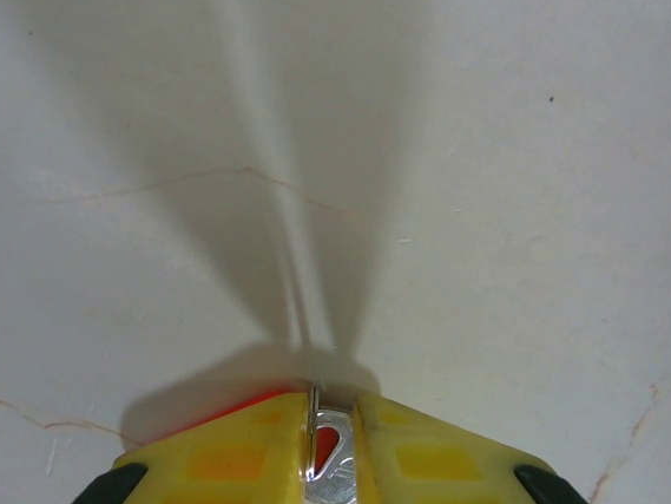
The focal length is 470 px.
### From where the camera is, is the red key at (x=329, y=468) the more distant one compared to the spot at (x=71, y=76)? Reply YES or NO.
YES

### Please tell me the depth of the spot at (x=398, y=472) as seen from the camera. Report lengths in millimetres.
Approx. 63 mm

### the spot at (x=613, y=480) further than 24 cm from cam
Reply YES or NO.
NO

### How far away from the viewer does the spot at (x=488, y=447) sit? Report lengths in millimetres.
Approx. 70 mm

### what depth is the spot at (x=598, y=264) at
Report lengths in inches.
Approx. 3.5 in

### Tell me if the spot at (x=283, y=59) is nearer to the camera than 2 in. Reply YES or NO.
NO

